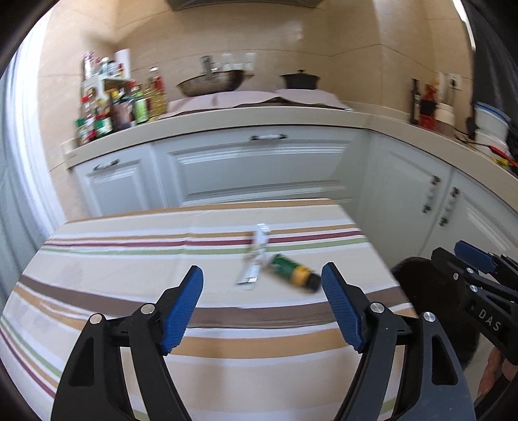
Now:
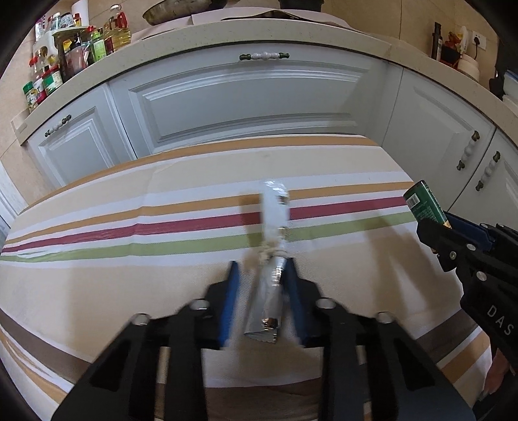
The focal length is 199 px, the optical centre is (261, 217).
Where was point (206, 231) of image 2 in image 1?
[224, 246]
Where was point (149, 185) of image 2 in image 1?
[191, 222]
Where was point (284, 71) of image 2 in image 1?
[284, 148]
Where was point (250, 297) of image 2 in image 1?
[242, 272]
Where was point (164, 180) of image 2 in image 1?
[201, 221]
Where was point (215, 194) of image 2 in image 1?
[230, 230]
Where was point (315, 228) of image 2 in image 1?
[280, 247]
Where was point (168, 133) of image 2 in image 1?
[195, 191]
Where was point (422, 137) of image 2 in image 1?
[397, 191]
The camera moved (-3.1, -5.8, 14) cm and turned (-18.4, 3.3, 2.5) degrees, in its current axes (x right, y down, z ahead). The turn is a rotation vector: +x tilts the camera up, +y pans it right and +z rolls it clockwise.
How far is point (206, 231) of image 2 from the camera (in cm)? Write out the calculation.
In image 1: (224, 246)
Lens distortion: small
Corrected for the turn = (224, 246) rotated by (18.4, -3.3, -2.5) degrees = (212, 183)
Disparity in y = 183 − 231 = -48 px
Pixels from centre = 183 − 217 = -34 px
Depth = (focal length × move down − pixels from centre × move ahead) / disparity = (199 × (-5.8) − (-34) × 14) / (-48) = (-1154.2 − (-476)) / (-48) = -678.2 / (-48) = 14.1 cm
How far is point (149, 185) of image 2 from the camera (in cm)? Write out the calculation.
In image 1: (191, 222)
Lens distortion: too large to triangulate
Depth by eye ≈ 18.3 cm
